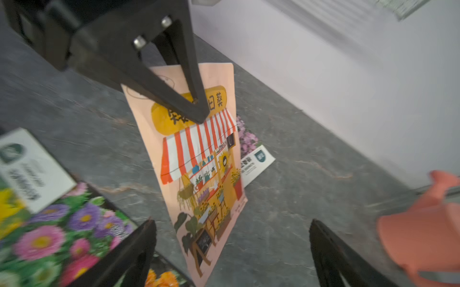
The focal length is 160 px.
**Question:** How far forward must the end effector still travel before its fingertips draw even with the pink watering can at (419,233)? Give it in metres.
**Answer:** 0.133

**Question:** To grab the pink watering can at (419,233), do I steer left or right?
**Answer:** right

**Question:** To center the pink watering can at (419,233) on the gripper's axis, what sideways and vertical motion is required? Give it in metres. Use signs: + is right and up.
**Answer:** 0.345, -0.190

